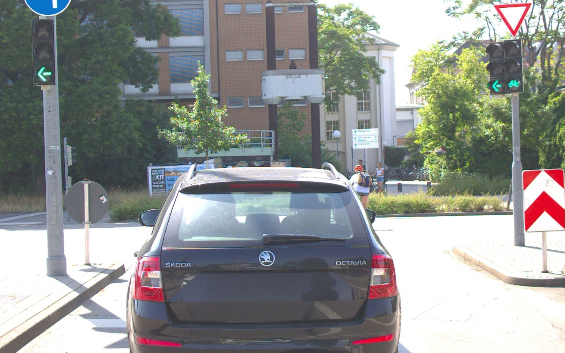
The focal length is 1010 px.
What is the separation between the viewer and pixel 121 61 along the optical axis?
5252 cm

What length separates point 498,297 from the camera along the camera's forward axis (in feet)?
36.9

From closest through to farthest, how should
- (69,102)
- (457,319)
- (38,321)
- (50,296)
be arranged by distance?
(38,321), (457,319), (50,296), (69,102)

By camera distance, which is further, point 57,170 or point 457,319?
point 57,170

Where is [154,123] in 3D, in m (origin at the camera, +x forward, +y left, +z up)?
(59.42, 7.45, 2.91)

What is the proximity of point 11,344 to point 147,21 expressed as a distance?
2034 inches

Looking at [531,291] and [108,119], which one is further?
[108,119]

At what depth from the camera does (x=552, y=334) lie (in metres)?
8.87

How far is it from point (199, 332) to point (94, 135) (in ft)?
152

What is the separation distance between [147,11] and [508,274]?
48.6 metres

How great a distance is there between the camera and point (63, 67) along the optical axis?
170 feet

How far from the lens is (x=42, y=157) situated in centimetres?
5070

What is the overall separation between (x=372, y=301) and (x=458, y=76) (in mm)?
69953

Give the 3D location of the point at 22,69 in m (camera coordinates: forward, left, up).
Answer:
(54.83, 14.02, 5.57)

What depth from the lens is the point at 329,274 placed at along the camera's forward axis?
548 cm

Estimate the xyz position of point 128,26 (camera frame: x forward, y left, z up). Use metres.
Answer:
(53.08, 8.00, 7.64)

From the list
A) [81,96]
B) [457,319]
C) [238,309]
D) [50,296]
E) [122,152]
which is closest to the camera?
[238,309]

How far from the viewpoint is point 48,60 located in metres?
50.4

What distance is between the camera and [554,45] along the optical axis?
6881 cm

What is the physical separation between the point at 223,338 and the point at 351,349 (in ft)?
2.32

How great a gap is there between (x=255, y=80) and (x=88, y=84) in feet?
88.7

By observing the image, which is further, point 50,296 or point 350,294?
point 50,296

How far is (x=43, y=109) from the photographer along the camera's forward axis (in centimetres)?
4953
